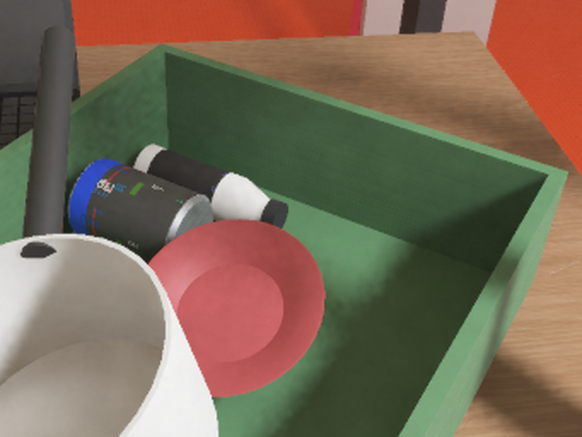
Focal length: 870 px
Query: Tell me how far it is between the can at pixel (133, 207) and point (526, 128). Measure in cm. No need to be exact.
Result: The direct distance between the can at pixel (133, 207) and point (526, 128) works out to 49 centimetres.
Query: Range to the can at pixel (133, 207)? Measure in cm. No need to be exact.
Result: The can at pixel (133, 207) appears at a camera distance of 72 centimetres.
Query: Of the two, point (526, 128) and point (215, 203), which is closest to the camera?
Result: From the camera's viewpoint, the closer of point (526, 128) and point (215, 203) is point (215, 203).
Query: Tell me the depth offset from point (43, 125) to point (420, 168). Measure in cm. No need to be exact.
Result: Seen from the camera, point (420, 168) lies further off than point (43, 125) by about 24 centimetres.
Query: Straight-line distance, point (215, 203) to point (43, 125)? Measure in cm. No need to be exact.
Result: The 3D distance between point (215, 203) and point (43, 125) comes to 28 centimetres.
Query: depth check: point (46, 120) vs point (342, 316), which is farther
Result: Ranking point (46, 120) and point (342, 316) by depth, the farther comes out as point (342, 316).
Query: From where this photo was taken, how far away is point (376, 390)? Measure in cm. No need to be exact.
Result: Relative to the camera, point (376, 390) sits at a depth of 67 centimetres.
